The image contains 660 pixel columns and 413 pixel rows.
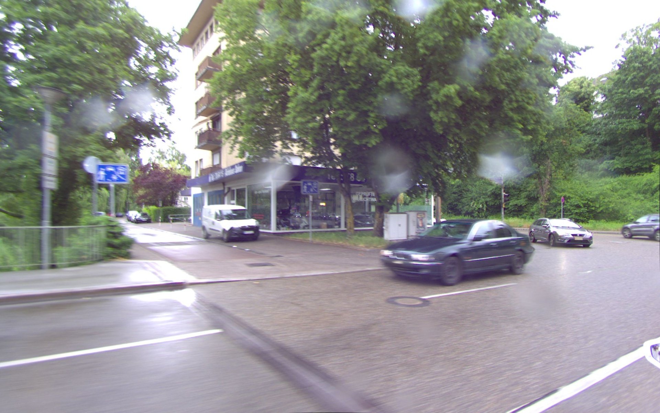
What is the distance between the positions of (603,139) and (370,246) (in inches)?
2052

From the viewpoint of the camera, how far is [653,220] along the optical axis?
2120 centimetres

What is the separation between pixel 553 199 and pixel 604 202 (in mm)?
4672

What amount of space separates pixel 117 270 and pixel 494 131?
41.8 ft

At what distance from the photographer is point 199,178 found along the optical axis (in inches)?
1081

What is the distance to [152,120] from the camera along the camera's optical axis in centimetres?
2150

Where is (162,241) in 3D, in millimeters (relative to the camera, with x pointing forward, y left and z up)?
(15449, 7746, -1426)

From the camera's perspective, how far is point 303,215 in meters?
21.8

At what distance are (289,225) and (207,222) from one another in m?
4.72

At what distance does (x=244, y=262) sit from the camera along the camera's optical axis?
9584mm

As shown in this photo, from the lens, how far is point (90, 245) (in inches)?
380

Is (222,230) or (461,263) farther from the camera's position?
(222,230)

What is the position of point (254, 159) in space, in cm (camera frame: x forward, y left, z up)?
(1556, 357, 217)

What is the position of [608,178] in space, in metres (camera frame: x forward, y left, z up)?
(37.63, -30.68, 3.21)

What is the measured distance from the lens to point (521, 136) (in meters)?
10.9

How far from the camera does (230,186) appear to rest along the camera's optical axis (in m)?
26.2

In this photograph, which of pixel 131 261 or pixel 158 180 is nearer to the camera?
pixel 131 261

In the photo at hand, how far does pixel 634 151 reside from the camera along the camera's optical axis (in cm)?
3949

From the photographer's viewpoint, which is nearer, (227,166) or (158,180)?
(227,166)

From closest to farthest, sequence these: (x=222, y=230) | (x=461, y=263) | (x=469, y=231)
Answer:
(x=461, y=263), (x=469, y=231), (x=222, y=230)

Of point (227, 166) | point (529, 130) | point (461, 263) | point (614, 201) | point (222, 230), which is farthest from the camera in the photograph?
point (614, 201)

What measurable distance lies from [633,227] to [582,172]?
854 inches

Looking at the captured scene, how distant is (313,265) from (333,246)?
4.13 metres
